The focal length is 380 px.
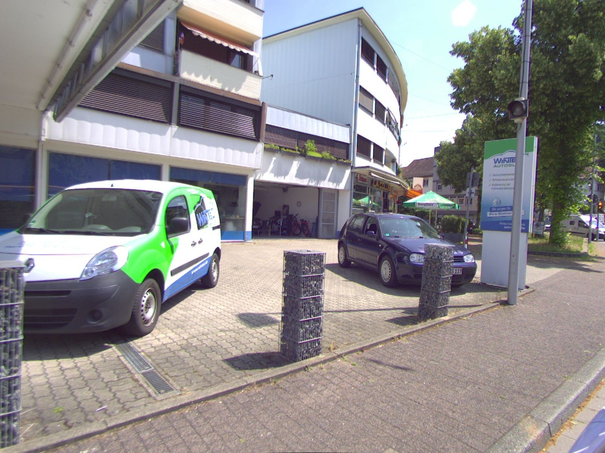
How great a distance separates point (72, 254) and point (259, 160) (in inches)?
489

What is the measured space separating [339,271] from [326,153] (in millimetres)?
11125

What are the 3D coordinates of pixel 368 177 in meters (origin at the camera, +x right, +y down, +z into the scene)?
(3.99, -2.87, 22.45)

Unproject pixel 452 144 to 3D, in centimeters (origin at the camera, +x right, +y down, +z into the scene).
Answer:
(1619, -856, 3996)

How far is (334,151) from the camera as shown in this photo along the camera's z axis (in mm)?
20056

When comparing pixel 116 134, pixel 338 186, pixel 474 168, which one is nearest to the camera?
pixel 474 168

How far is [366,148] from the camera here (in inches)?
869

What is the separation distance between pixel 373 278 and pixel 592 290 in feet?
15.5

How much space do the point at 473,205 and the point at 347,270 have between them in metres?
3.26

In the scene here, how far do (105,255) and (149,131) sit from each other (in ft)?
32.9

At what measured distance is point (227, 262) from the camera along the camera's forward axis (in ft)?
33.1

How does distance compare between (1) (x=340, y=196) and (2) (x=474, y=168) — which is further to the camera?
(1) (x=340, y=196)

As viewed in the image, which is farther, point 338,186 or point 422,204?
point 422,204

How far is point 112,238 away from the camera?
13.4 ft

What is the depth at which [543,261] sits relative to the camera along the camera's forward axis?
42.3 ft

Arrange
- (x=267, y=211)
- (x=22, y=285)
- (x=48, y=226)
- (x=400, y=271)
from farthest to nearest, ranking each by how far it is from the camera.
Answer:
(x=267, y=211) > (x=400, y=271) > (x=48, y=226) > (x=22, y=285)

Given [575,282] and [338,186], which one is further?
[338,186]

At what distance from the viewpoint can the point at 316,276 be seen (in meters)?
8.17

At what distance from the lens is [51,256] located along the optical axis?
367 cm

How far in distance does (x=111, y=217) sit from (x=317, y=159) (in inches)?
544

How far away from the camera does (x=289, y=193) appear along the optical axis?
74.7 feet

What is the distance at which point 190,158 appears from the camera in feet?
46.0

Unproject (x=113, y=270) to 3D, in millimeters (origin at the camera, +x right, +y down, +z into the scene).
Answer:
(-1848, 414, 3740)
